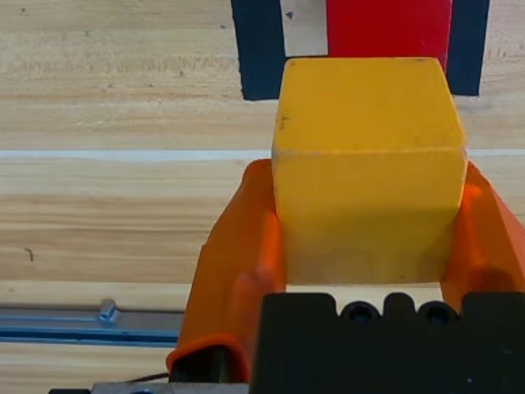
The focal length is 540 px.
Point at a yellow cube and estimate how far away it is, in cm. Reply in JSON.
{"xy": [370, 139], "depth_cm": 11.1}
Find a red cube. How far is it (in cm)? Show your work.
Pixel: (388, 7)
Edge pixels: (327, 6), (450, 16)
Span in the image = sqrt((450 - 327)^2 + (16 - 6)^2) = 123 px
Real span: about 3.9 cm
Distance from the camera = focal length * real span / span in the image = 540 * 3.9 / 123 = 17.1 cm
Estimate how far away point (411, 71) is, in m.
0.130
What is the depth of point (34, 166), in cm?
26.4
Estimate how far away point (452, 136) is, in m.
0.111
